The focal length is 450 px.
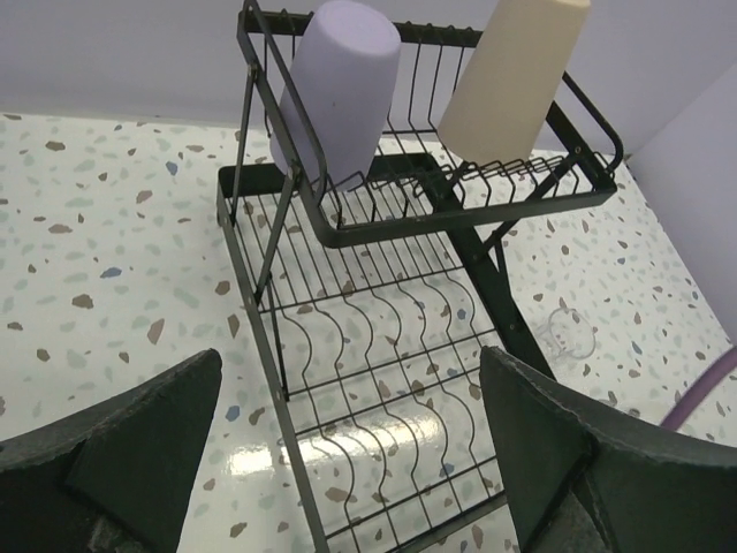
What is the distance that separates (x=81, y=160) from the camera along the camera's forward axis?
502mm

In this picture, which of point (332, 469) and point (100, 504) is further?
point (332, 469)

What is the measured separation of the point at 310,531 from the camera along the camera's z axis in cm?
37.4

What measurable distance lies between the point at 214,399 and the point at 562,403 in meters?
0.102

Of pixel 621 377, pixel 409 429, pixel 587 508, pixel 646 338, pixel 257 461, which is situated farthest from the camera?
pixel 646 338

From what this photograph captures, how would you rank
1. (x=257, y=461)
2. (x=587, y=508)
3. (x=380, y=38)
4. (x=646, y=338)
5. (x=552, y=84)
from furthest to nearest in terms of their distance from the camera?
(x=646, y=338) → (x=257, y=461) → (x=552, y=84) → (x=380, y=38) → (x=587, y=508)

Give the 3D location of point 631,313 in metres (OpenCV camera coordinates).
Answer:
(0.382, 0.050, 0.666)

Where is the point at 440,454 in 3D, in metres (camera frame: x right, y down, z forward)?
(0.068, 0.183, 0.469)

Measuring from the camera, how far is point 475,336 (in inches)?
21.79

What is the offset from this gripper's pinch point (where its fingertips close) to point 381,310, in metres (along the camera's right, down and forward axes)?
(0.015, 0.011, 0.383)

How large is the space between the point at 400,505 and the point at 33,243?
17.48 inches

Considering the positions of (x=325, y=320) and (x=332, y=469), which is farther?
(x=325, y=320)

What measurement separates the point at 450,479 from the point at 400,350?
14.5 centimetres

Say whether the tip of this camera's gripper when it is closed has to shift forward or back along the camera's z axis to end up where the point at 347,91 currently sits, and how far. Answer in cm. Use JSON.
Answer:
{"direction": "forward", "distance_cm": 11.6}

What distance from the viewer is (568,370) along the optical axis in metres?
0.577

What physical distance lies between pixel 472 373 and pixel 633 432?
0.464 m

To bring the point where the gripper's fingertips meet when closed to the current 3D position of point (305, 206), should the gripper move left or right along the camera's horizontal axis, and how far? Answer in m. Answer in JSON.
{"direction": "left", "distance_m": 0.035}

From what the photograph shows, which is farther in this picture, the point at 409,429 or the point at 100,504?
the point at 409,429

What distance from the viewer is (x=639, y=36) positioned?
0.648 metres

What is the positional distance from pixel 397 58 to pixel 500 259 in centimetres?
29.8

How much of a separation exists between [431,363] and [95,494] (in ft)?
1.499

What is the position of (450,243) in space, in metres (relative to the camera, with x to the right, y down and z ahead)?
(0.103, -0.050, 0.619)

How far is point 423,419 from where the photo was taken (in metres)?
0.481

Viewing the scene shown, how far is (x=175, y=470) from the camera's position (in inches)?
4.40

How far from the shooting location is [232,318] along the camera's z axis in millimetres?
470

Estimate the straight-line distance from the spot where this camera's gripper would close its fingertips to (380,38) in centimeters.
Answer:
19.9

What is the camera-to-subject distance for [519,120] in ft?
1.183
